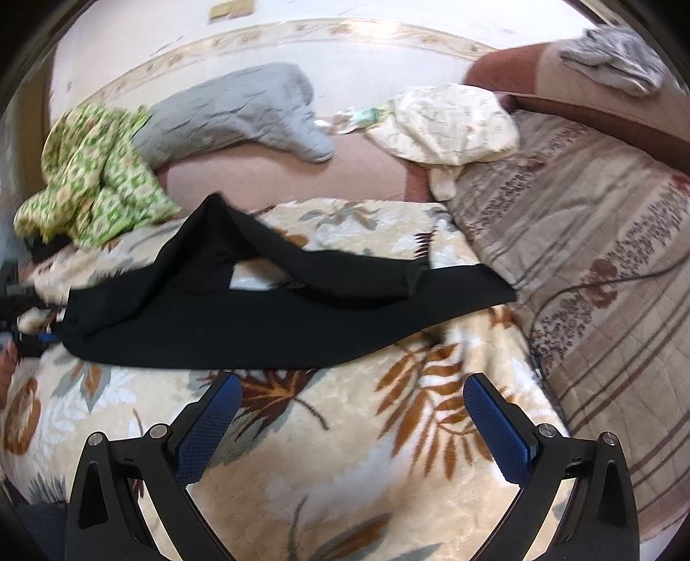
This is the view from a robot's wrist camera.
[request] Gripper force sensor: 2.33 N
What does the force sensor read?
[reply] The gripper force sensor reads 2.33 N.
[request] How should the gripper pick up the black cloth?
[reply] Pinch a raised fold gently and lift slowly so it doesn't snag the bedding underneath.
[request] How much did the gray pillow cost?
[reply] Can't tell from the photo.
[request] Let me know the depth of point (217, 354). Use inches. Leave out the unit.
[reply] 9
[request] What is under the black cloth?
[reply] A cream fabric with a leaf pattern is under it.
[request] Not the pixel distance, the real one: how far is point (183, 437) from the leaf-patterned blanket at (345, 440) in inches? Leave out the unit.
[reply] 6
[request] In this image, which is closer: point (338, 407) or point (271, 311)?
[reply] point (338, 407)
